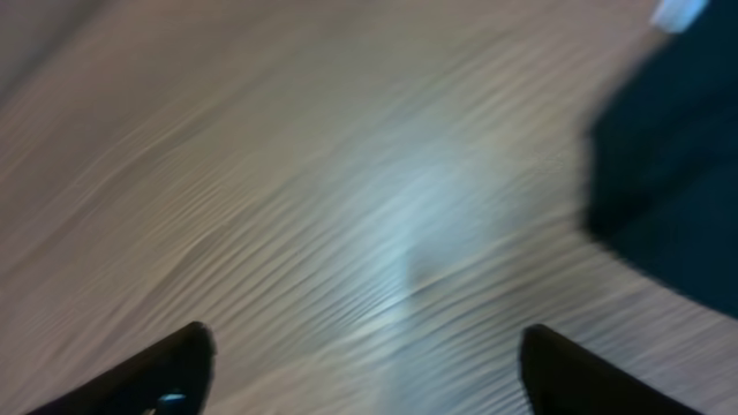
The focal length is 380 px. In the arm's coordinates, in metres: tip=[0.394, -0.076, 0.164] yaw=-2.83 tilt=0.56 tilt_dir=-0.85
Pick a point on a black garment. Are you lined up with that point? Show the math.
Black garment: at (662, 214)
Spot straight below the gripper: (425, 277)
Offset right in the picture: about 0.142 m
Offset up in the picture: about 0.043 m
Picture right, in the arm's axes = (cos(yaw), sin(yaw)) = (cos(-2.83), sin(-2.83)) = (-0.952, -0.307)
Picture up, in the arm's axes = (-sin(yaw), cos(yaw)) = (0.307, -0.952)
Move = offset right * picture right + offset up * picture up = 0.142 * (-0.952, -0.307) + 0.043 * (0.307, -0.952) = (-0.122, -0.085) m
Target = tip + move = (0.394, -0.076) + (-0.122, -0.085) = (0.272, -0.161) m
Distance to move = sqrt((-0.122)^2 + (-0.085)^2) = 0.149 m
Lined up (within 0.02 m)? 0.149 >= 0.02, so no
